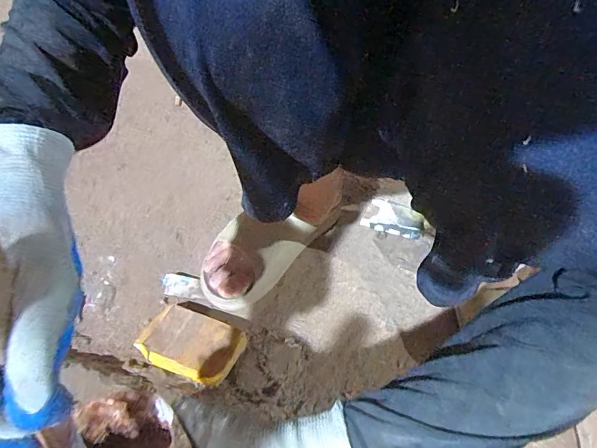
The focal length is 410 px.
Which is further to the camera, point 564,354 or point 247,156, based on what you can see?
point 247,156

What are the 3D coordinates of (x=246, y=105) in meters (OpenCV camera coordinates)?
(-0.029, -0.067, 0.231)

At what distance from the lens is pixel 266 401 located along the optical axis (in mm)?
390

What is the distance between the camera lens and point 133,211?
565 millimetres

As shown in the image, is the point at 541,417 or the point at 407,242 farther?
the point at 407,242

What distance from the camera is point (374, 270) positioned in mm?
527

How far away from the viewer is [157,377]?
0.407 metres

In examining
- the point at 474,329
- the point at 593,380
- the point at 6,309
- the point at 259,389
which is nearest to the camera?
the point at 6,309

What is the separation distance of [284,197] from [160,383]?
216 mm

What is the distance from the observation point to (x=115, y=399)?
27.6 centimetres

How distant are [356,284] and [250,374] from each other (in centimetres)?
16.9

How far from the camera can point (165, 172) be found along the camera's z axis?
63.7cm

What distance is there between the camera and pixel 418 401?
23.7 cm

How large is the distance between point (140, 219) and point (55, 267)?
0.390 m

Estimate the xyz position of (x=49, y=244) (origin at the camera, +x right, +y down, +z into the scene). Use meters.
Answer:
(-0.112, 0.009, 0.189)

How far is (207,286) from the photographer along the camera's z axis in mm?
470

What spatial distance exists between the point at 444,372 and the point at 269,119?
18.3 centimetres

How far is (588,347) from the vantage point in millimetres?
217

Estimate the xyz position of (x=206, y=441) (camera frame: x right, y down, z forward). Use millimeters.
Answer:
(-57, 134, 259)

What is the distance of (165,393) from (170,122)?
1.665 feet

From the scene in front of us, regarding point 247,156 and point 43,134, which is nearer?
point 43,134

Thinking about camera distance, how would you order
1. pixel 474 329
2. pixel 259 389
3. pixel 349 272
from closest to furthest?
pixel 474 329 < pixel 259 389 < pixel 349 272

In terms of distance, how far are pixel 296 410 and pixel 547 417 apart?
234 millimetres
